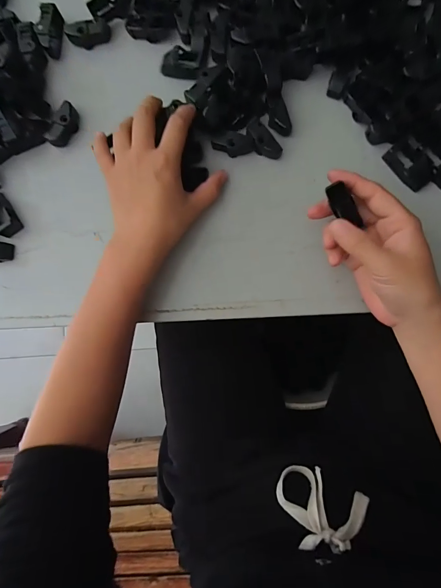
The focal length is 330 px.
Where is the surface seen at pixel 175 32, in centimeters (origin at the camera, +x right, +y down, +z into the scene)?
(-4.8, -27.9, 35.0)

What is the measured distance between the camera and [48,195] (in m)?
0.356

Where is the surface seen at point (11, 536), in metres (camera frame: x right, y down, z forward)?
(-0.129, 0.150, 0.204)

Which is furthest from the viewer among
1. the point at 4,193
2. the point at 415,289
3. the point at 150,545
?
the point at 150,545

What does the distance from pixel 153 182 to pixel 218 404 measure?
0.945 feet

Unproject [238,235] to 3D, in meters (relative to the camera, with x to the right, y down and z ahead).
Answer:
(0.018, -0.060, 0.339)

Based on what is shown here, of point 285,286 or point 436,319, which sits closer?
point 436,319

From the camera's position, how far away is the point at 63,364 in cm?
27.9

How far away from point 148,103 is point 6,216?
0.190 meters

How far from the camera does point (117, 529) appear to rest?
0.580 metres

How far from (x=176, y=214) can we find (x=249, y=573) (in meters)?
0.353

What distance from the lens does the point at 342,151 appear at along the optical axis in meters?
0.334

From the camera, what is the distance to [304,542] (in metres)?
0.314

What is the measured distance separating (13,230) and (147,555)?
58.3 centimetres

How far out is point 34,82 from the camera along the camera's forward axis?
349 millimetres

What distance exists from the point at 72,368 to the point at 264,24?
376mm

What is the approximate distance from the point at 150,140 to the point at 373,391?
0.387 meters

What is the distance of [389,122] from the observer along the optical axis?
317mm

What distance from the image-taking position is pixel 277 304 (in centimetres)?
33.1

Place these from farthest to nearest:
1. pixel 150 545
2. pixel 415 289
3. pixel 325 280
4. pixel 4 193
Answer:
pixel 150 545 → pixel 4 193 → pixel 325 280 → pixel 415 289

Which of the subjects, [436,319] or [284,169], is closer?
[436,319]

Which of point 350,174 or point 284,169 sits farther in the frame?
point 284,169

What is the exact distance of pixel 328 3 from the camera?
0.328 metres
